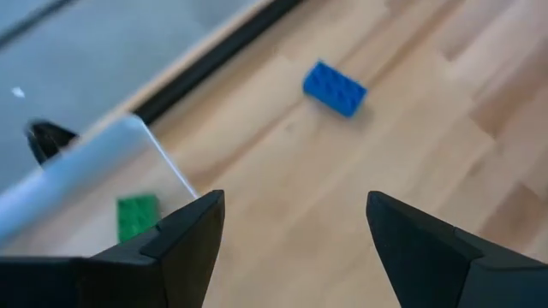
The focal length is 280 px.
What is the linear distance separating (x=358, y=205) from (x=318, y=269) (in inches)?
2.95

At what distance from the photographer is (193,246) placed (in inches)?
2.95

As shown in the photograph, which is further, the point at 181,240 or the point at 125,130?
the point at 125,130

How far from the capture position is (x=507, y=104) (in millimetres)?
312

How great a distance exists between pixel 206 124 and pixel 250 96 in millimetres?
58

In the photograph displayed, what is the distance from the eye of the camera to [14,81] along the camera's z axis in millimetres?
1255

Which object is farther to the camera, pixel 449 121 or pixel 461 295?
pixel 449 121

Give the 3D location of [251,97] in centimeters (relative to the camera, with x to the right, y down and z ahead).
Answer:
(-2.8, -6.7, 31.4)

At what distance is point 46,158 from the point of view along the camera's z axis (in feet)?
0.851

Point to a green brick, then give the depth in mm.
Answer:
(137, 216), 263 mm

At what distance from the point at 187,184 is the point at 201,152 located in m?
0.038

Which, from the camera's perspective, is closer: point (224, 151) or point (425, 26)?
point (224, 151)

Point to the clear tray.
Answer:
[94,162]

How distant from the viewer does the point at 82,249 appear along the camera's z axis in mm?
273

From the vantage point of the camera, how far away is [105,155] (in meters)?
0.267

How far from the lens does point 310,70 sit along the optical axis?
32.2cm

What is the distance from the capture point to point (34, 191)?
242 millimetres

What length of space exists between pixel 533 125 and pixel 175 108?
1.314 feet

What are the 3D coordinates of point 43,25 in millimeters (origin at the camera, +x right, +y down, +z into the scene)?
(-1124, -635, 1327)
